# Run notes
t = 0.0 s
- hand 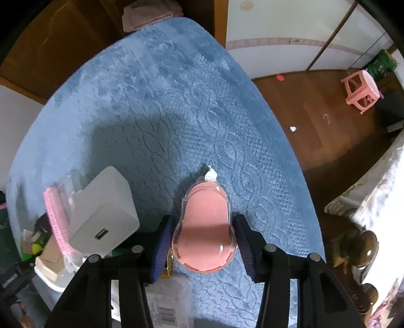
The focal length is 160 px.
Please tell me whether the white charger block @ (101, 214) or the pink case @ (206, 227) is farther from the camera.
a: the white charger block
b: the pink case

b

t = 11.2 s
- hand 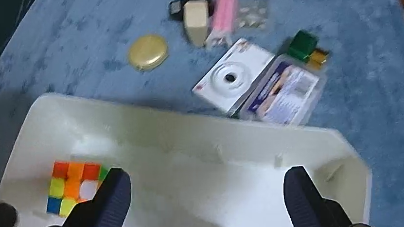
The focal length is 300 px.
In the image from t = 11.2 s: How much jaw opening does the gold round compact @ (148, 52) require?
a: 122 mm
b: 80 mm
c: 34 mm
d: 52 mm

d

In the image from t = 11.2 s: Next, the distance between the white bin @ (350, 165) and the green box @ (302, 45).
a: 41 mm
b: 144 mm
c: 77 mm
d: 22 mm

b

